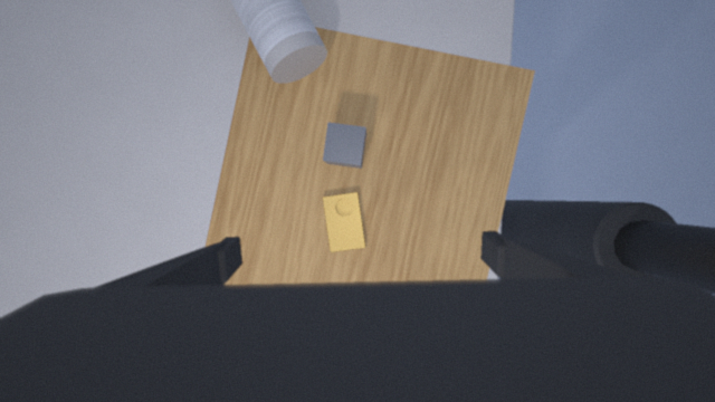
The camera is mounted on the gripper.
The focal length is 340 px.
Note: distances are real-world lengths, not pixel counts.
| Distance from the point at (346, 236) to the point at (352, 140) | 4 inches |
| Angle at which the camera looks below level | 87 degrees |
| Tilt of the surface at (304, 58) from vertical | 0 degrees |
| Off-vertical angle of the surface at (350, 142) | 90 degrees |
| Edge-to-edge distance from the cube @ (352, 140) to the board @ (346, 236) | 1 inch |
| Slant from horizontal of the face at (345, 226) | 0 degrees |
